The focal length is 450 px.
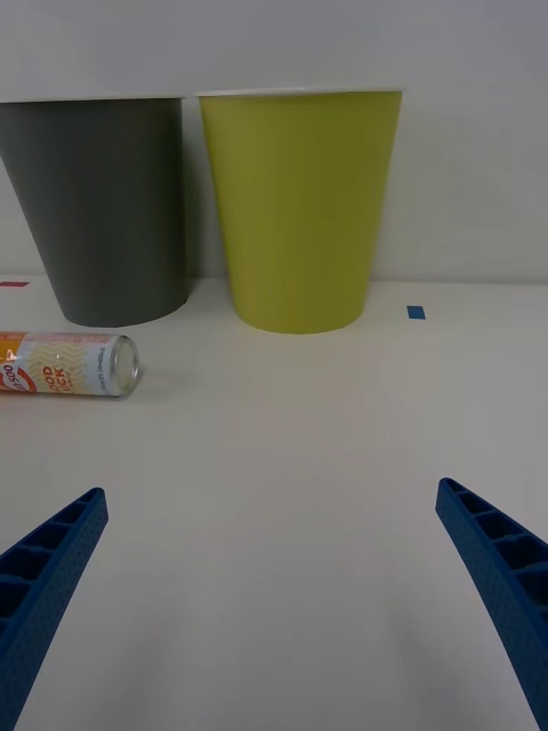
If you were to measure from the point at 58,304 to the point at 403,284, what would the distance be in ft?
1.510

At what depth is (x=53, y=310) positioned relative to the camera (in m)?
0.565

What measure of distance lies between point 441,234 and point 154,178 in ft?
1.212

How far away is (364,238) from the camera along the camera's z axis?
0.458m

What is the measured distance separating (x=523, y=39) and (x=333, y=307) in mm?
346

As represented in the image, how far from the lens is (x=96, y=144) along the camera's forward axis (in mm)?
401

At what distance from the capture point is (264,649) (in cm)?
21.0

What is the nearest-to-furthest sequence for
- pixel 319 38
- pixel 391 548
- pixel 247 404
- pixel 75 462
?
pixel 391 548 < pixel 75 462 < pixel 247 404 < pixel 319 38

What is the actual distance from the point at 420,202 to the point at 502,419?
0.332m

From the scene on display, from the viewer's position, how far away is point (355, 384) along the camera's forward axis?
15.89 inches

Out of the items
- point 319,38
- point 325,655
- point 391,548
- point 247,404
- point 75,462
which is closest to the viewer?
point 325,655

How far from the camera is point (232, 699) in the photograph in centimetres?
19.3

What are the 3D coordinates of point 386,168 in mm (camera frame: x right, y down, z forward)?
(112, -194, 437)

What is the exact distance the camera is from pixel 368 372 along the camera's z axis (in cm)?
42.1

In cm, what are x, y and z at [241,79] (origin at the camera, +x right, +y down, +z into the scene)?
(-3.6, -33.3, 51.5)

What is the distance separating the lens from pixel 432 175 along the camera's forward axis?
21.71 inches

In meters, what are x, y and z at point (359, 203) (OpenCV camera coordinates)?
(0.083, -0.155, 0.426)

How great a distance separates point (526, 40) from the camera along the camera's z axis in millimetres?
471

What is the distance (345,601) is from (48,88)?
0.637 metres

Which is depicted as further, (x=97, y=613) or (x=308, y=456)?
(x=308, y=456)

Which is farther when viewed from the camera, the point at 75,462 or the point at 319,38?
the point at 319,38

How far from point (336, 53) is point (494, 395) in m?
0.408
